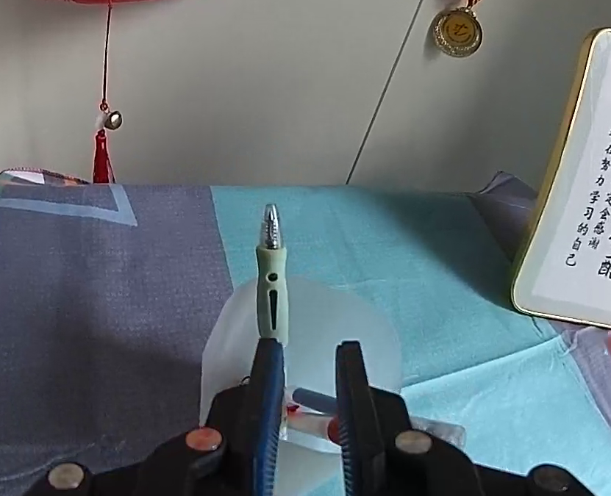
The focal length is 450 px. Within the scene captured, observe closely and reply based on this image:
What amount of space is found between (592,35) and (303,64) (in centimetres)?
33.2

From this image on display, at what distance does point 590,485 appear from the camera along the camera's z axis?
0.238 m

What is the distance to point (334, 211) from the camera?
0.363m

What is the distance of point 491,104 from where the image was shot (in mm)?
614

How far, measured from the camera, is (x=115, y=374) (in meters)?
0.221

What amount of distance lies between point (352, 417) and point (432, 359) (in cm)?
21.5

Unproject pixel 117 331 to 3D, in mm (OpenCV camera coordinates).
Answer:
(-107, 47, 239)

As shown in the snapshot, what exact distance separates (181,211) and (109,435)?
170 mm

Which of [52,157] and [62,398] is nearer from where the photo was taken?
[62,398]

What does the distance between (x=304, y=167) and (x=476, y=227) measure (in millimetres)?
295

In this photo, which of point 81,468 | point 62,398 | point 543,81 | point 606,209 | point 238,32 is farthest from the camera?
point 543,81

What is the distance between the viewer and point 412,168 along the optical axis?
26.79 inches

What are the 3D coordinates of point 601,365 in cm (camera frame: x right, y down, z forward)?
(25.4, 10.3, 31.9)

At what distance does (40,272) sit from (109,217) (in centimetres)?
6.6

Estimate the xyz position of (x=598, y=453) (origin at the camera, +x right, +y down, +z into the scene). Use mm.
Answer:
(217, 155, 259)

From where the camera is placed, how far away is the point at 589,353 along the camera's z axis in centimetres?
32.5

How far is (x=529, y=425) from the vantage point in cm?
26.5

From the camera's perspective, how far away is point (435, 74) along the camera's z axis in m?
0.555

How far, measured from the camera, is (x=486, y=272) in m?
0.360

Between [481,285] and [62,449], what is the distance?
319 millimetres

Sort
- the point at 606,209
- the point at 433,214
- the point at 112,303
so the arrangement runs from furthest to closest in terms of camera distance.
the point at 433,214
the point at 606,209
the point at 112,303

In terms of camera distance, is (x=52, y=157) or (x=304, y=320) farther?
(x=52, y=157)

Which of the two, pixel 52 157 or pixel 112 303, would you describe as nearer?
pixel 112 303
